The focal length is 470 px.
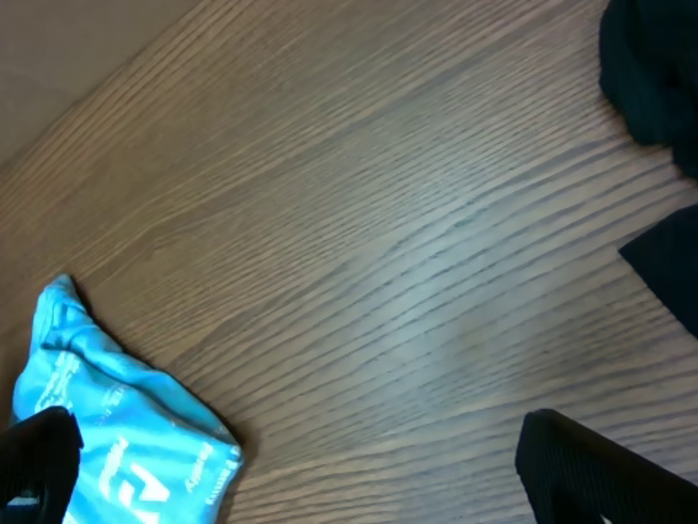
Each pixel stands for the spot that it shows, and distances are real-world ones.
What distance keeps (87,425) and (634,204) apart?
0.424 m

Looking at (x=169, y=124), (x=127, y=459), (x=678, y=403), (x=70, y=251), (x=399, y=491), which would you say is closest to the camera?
(x=678, y=403)

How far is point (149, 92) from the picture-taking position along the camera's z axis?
1.314 feet

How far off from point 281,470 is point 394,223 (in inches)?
8.03

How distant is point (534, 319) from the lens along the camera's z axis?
305mm

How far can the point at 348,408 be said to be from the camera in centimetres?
34.0

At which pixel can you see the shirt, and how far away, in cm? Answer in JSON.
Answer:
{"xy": [128, 422], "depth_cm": 35.9}

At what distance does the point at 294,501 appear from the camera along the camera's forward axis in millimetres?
350

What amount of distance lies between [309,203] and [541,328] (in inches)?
6.98

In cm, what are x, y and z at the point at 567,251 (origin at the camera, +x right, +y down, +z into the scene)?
(13.1, -0.7, 30.0)

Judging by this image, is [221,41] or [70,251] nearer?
[221,41]

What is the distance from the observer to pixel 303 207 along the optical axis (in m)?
0.354

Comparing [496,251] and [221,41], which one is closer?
[496,251]

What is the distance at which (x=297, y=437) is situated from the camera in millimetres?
351

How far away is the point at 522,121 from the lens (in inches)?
12.19

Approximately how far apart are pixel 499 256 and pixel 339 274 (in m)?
0.108

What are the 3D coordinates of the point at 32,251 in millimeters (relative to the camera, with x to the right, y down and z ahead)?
(-318, -11, 442)

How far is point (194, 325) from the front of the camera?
0.381 m
